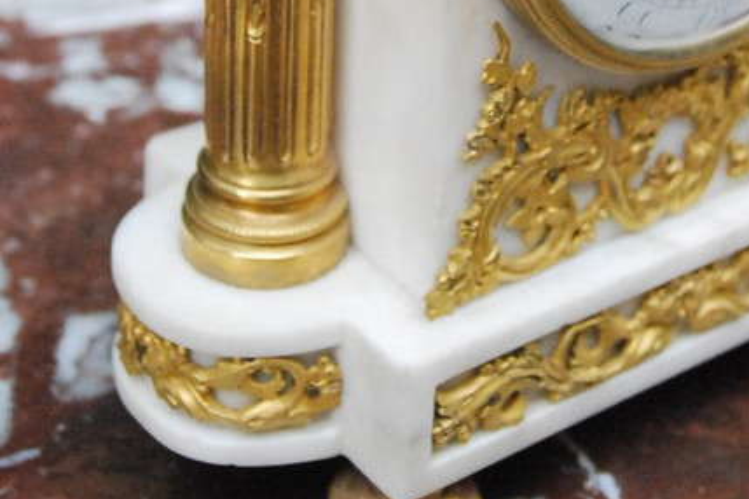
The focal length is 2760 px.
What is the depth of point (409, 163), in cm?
63.8
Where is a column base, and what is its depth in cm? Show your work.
Location: (262, 229)
Endpoints: (182, 218), (348, 239)
Apparent size = √((348 − 182)² + (239 − 218)²) = 167 px
Real size ≈ 3.9 cm
Distance = focal length × real size ÷ apparent size = 2760 × 3.9 ÷ 167 = 64.5 cm
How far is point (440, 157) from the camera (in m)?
0.629
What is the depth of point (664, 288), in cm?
67.7
